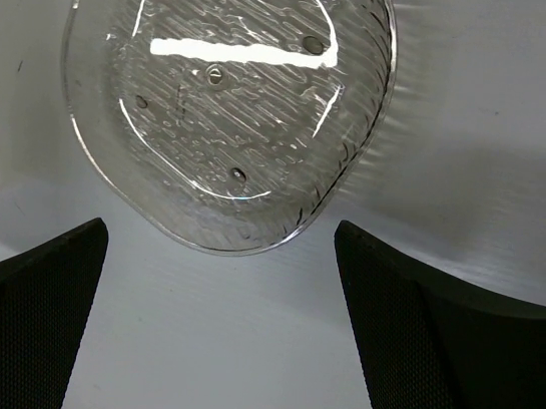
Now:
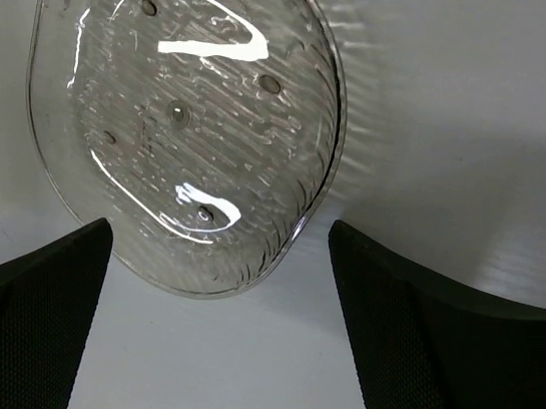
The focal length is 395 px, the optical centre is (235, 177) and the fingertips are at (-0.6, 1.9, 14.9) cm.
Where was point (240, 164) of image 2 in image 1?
[277, 124]
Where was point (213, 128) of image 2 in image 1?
[252, 89]
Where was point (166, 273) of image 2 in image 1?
[193, 234]
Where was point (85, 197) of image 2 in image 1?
[112, 163]
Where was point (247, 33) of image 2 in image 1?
out of view
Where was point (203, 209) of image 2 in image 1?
[236, 170]
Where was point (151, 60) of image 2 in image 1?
[191, 23]
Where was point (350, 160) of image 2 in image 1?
[390, 119]
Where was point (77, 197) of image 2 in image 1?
[103, 163]
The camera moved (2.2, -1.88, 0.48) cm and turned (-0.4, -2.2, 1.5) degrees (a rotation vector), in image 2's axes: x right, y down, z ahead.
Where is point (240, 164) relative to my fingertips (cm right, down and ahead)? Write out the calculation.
Match in image 1: (277, 124)
Lens distortion: small
Without the rotation = (277, 124) rotated by (0.4, 2.2, -1.5) degrees = (291, 120)
Parallax in x = 291 - 240 = 51 px
Pixels from centre = 291 - 235 = 56 px
Depth = (focal length × move right - pixels from centre × move ahead) / parallax = (395 × 2.2 - 56 × 0.48) / 51 = (869 - 26.88) / 51 = 842.12 / 51 = 16.5 cm
Right of the camera = (x - centre x) × depth / focal length = (240 - 235) × 16.5 / 395 = 0.2 cm
Down from the camera = (y - centre y) × depth / focal length = (164 - 177) × 16.5 / 395 = -0.5 cm
Offset = (right, down, depth) - fingertips = (0.2, -0.5, 16.5) - (-0.6, 1.9, 14.9) = (0.8, -2.4, 1.6) cm
If I closed now, would that point be between the fingertips? no
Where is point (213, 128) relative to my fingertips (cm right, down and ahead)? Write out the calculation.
Match in image 1: (252, 89)
Lens distortion: small
Without the rotation = (252, 89) rotated by (0.4, 2.2, -1.5) degrees = (265, 85)
Parallax in x = 265 - 213 = 52 px
Pixels from centre = 265 - 235 = 30 px
Depth = (focal length × move right - pixels from centre × move ahead) / parallax = (395 × 2.2 - 30 × 0.48) / 52 = (869 - 14.4) / 52 = 854.6 / 52 = 16.4 cm
Right of the camera = (x - centre x) × depth / focal length = (213 - 235) × 16.4 / 395 = -0.9 cm
Down from the camera = (y - centre y) × depth / focal length = (128 - 177) × 16.4 / 395 = -2.0 cm
Offset = (right, down, depth) - fingertips = (-0.9, -2.0, 16.4) - (-0.6, 1.9, 14.9) = (-0.3, -3.9, 1.5) cm
If I closed now, would that point be between the fingertips? no
